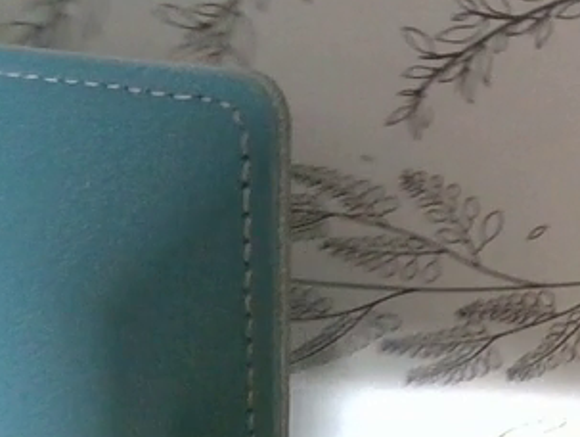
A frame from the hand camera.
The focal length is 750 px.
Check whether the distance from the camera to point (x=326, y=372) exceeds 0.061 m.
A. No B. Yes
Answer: B. Yes
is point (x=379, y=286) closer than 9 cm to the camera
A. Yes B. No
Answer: B. No
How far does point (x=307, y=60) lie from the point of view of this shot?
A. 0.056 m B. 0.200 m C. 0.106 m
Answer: C. 0.106 m
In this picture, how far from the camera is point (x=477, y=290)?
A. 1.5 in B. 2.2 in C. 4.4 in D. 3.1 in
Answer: C. 4.4 in
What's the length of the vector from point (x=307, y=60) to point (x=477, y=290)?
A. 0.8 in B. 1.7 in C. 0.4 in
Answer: B. 1.7 in
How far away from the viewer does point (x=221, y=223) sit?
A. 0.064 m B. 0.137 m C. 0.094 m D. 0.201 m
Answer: C. 0.094 m
